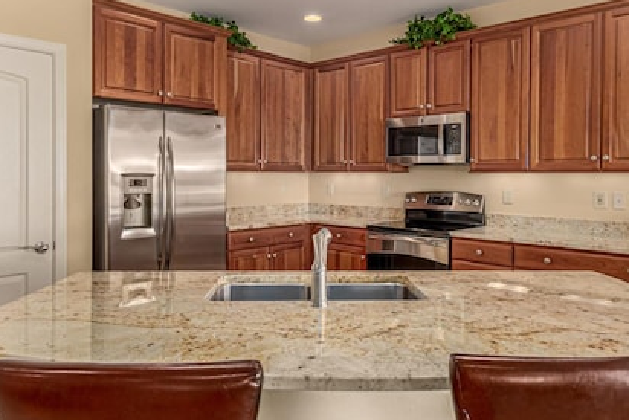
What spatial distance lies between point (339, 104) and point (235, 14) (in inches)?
50.3

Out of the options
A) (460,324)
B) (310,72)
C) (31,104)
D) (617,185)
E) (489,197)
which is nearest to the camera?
(460,324)

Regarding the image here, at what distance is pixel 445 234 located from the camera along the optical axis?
3.66m

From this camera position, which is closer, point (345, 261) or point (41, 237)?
point (41, 237)

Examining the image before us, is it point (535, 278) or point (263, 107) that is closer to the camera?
point (535, 278)

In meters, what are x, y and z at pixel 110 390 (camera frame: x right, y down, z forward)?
(-0.32, 0.28, 0.79)

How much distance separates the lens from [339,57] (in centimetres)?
488

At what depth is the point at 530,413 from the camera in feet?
2.72

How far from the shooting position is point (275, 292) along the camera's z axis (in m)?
1.85

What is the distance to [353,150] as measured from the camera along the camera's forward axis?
15.1 ft

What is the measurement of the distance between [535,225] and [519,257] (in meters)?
0.66

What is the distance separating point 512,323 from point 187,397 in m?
0.94

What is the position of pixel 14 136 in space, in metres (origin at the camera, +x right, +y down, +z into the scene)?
(-1.63, -0.40, 2.61)

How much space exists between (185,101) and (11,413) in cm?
305

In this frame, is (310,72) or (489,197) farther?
(310,72)

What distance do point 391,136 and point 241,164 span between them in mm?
1358

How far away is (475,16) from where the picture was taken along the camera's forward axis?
4026 millimetres

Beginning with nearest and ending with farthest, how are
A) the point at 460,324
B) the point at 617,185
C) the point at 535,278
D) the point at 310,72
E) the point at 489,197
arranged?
the point at 460,324 → the point at 535,278 → the point at 617,185 → the point at 489,197 → the point at 310,72

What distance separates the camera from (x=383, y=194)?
15.8 ft

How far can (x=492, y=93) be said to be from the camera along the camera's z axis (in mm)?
3666

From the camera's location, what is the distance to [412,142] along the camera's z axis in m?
4.15

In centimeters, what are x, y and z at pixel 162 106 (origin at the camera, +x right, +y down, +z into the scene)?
(-113, -78, 357)

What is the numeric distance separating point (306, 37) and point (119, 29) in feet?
7.29
